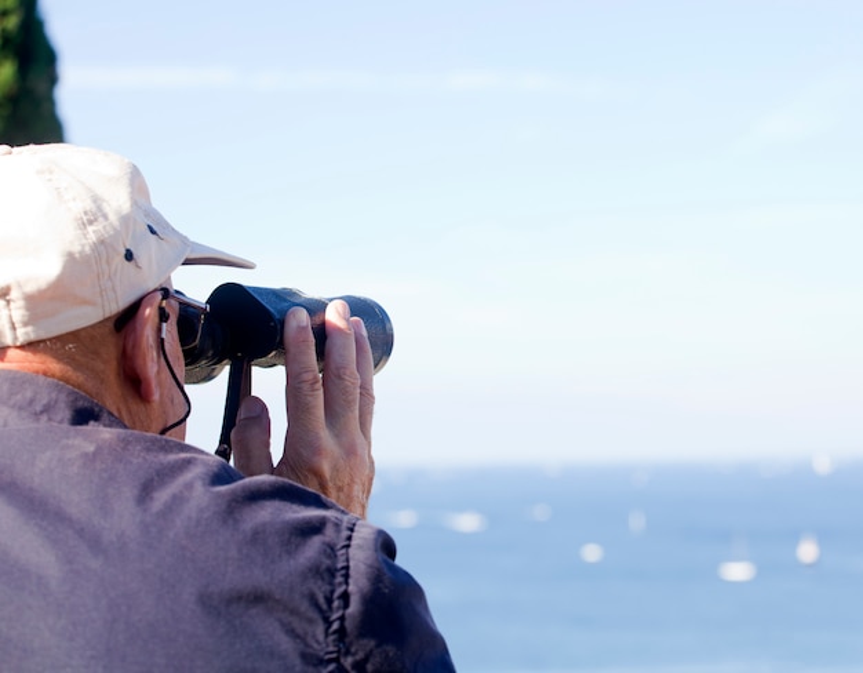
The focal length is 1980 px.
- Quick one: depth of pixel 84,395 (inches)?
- 49.0 in
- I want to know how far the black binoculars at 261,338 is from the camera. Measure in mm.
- 1559 mm
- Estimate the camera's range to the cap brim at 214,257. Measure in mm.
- 1420 mm
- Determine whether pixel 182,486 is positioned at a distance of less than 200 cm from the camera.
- yes
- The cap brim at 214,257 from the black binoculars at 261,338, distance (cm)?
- 15.2 cm
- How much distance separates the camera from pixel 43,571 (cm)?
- 116.4 cm
